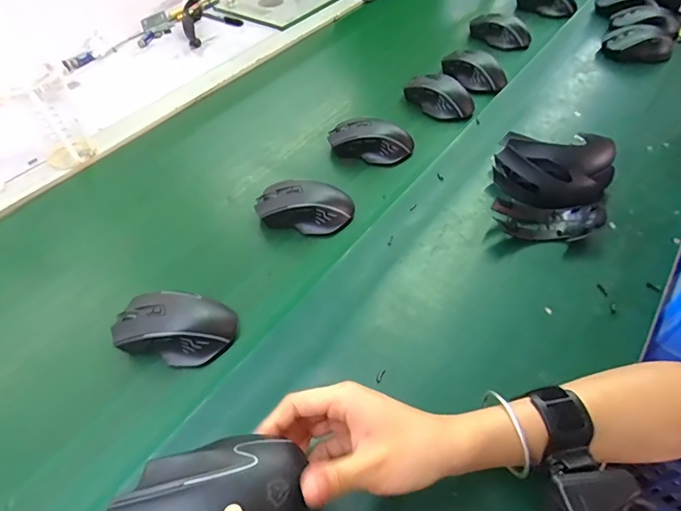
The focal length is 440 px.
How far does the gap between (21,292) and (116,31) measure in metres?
0.515

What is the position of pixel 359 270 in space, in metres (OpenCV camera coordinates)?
(0.021, 0.016, 0.473)

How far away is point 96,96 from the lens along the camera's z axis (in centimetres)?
73.4

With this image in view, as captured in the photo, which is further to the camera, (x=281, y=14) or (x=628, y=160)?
(x=281, y=14)

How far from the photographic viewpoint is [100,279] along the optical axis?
74.7cm

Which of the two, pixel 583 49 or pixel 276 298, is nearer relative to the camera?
pixel 276 298

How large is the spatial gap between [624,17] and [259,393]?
891 mm

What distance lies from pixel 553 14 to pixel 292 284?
0.803 metres

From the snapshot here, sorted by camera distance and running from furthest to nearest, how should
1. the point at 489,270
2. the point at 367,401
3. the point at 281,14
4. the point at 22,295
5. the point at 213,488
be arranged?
the point at 281,14 > the point at 22,295 > the point at 489,270 > the point at 367,401 > the point at 213,488

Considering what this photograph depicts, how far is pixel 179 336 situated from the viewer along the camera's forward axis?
40.7 cm

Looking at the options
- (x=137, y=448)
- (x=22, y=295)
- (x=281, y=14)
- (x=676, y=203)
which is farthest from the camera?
(x=281, y=14)

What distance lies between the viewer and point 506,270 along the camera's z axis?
1.524ft

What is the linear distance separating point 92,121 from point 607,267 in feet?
2.431

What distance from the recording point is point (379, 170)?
1.979 ft

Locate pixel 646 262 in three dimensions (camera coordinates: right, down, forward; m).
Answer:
(0.338, 0.008, 0.481)

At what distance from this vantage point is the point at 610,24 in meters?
0.819

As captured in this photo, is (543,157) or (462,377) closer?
(462,377)

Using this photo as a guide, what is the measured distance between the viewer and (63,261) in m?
0.712

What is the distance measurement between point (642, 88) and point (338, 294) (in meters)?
0.670

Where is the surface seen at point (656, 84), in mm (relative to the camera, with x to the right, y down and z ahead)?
(530, -287, 732)

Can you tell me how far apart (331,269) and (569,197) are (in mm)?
290

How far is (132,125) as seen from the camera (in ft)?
2.227

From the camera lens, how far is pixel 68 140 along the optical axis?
1.936 ft
